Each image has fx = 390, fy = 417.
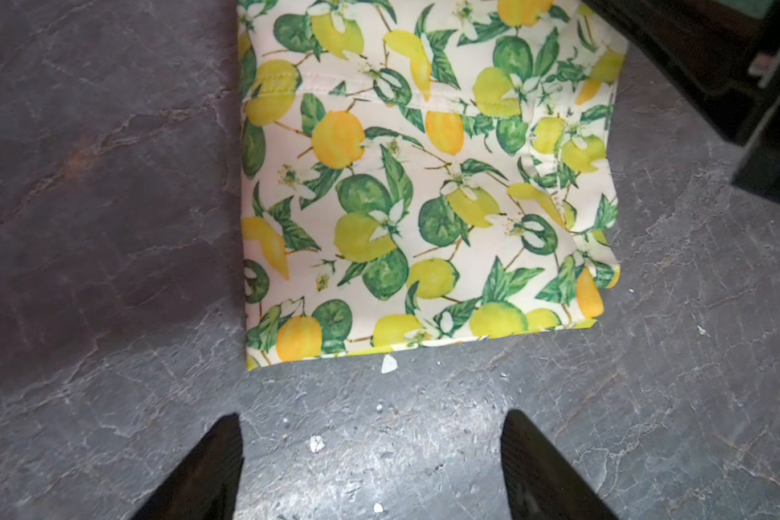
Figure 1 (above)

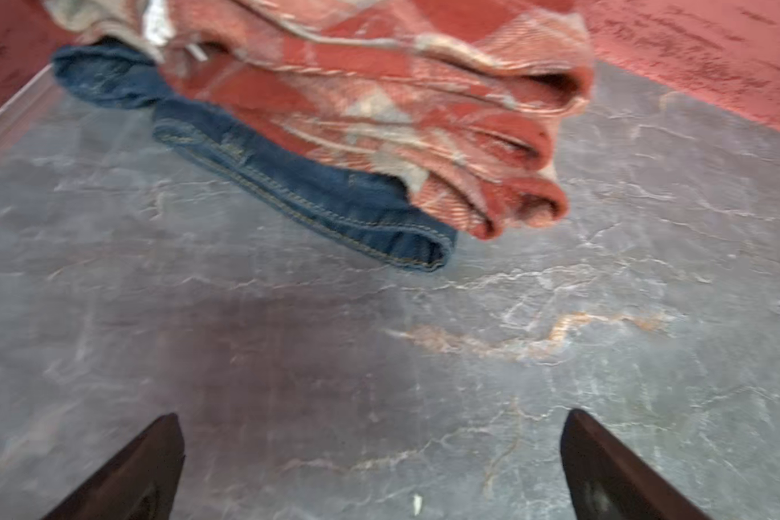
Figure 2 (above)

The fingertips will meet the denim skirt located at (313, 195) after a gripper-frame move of 26 mm left, 11 mm up and 112 mm forward.
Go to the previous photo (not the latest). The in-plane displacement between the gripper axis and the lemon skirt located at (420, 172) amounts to 23 mm right and 28 mm up.
